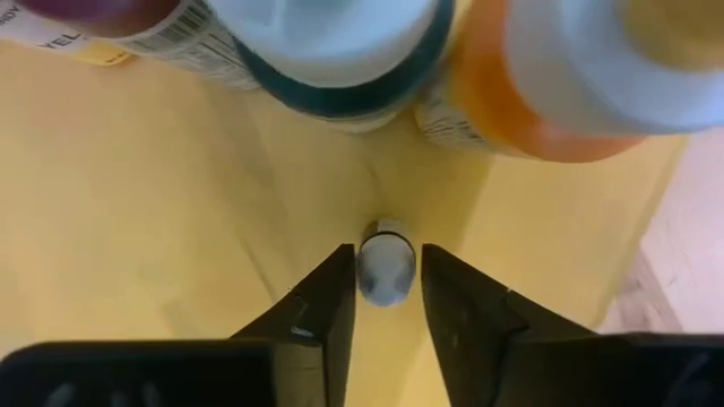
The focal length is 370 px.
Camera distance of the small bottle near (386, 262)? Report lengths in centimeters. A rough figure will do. 10 cm
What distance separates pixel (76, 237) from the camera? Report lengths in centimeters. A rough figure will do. 14 cm
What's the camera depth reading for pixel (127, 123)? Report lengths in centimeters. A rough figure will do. 14 cm
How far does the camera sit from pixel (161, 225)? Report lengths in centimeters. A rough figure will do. 14 cm
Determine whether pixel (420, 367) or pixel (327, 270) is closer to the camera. pixel (327, 270)
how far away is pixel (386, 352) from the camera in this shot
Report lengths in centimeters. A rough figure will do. 15 cm
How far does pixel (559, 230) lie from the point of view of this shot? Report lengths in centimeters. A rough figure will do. 14 cm
